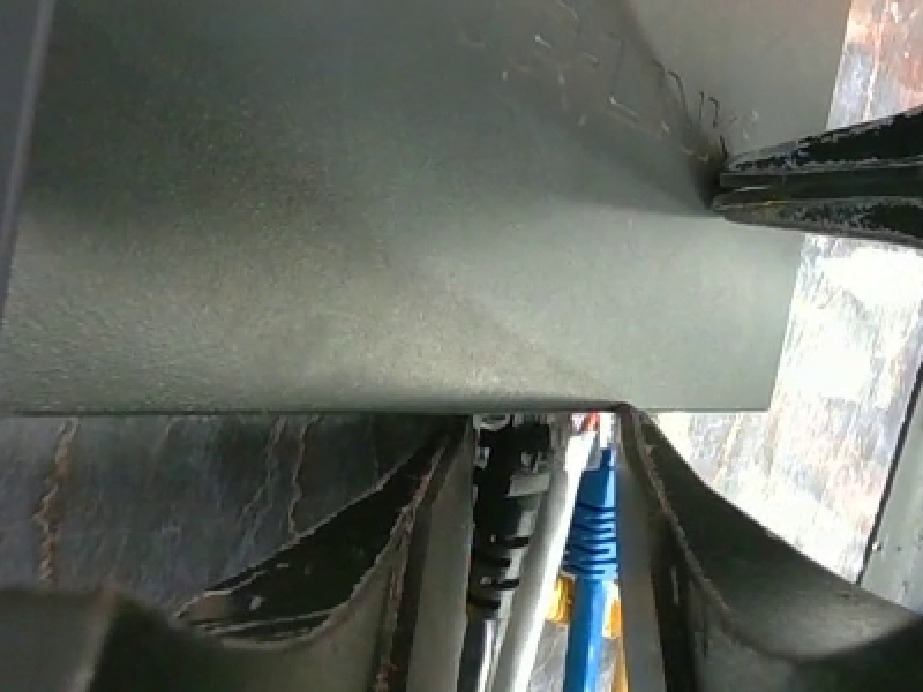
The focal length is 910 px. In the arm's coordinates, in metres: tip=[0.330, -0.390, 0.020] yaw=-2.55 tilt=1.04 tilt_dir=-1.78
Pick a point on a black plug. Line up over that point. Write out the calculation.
Black plug: pixel (511, 510)
Spot straight below the gripper: (540, 430)
Offset right in the picture ≈ -0.010 m
Offset up in the picture ≈ -0.010 m
Picture right, in the arm's axes = (cos(yaw), sin(yaw)) = (cos(-2.55), sin(-2.55)) = (-0.830, -0.558)
Picture up, in the arm's axes = (-sin(yaw), cos(yaw)) = (0.558, -0.830)
Move = offset right × picture right + offset up × picture up = -0.010 × (-0.830, -0.558) + (-0.010) × (0.558, -0.830) = (0.003, 0.014) m
Target = tip + move = (0.330, -0.390) + (0.003, 0.014) = (0.333, -0.376) m
Distance to move = √(0.003² + 0.014²) = 0.014 m
Lined up to begin with (within 0.02 m)? 0.014 < 0.02, so yes
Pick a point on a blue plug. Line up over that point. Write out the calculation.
Blue plug: pixel (591, 533)
Spot straight below the gripper: (540, 430)
Offset right in the picture ≈ 0.014 m
Offset up in the picture ≈ -0.025 m
Picture right, in the arm's axes = (cos(yaw), sin(yaw)) = (cos(-2.55), sin(-2.55)) = (-0.830, -0.558)
Picture up, in the arm's axes = (-sin(yaw), cos(yaw)) = (0.558, -0.830)
Move = offset right × picture right + offset up × picture up = 0.014 × (-0.830, -0.558) + (-0.025) × (0.558, -0.830) = (-0.026, 0.013) m
Target = tip + move = (0.330, -0.390) + (-0.026, 0.013) = (0.304, -0.377) m
Distance to move = √((-0.026)² + 0.013²) = 0.029 m
Lined up to begin with (within 0.02 m)? 0.029 ≥ 0.02, so no
